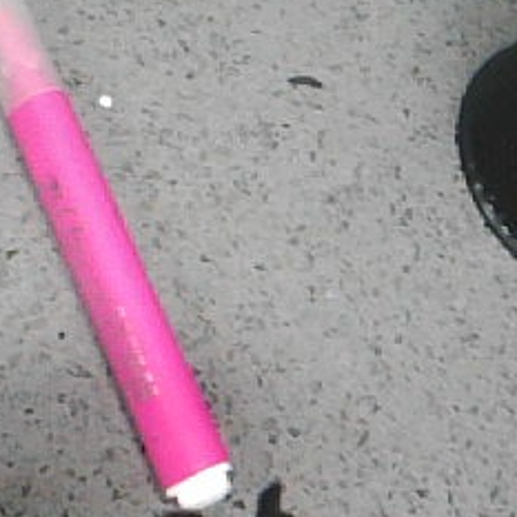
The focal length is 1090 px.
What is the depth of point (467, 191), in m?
0.292
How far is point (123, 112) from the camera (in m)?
0.267
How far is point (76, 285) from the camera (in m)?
0.244
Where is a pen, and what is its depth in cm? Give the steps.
Position in the image: (185, 449)
Edges: (60, 249), (123, 221)
Size in the image = √((123 − 60)² + (249 − 221)²) = 69 px
Physical size ≈ 1.5 cm
Depth = focal length × physical size ÷ size in the image = 1090 × 1.5 ÷ 69 = 23.7 cm
